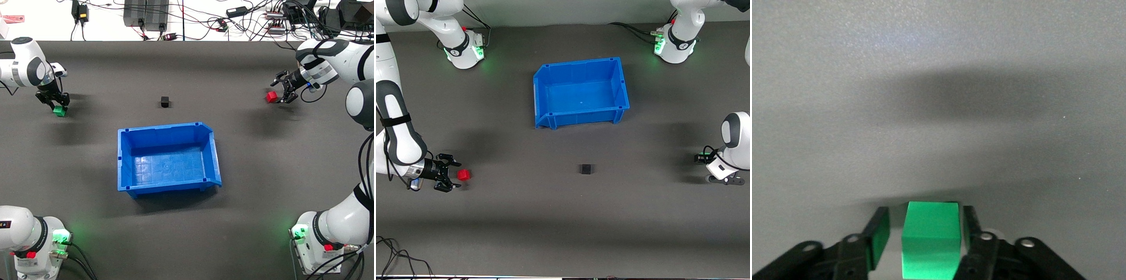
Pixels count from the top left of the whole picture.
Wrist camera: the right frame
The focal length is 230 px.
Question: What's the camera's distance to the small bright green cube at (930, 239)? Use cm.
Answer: 13.1

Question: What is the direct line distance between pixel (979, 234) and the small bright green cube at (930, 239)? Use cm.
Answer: 3.0

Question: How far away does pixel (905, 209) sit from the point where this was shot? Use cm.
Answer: 16.3

